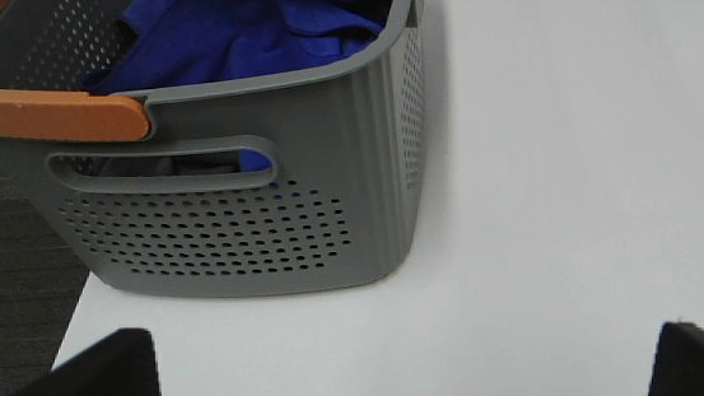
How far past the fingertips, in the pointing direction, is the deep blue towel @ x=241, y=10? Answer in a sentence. In the gripper's forward direction, the gap from the tips to the deep blue towel @ x=241, y=10 measures 42.2 cm.
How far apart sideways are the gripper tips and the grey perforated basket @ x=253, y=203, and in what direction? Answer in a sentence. The side-to-side move that centers the gripper on the grey perforated basket @ x=253, y=203 is 8.2 cm to the left.
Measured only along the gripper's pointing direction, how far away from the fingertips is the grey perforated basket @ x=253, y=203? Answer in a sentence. For the fingertips to be even with the grey perforated basket @ x=253, y=203, the arm must advance 23.3 cm.
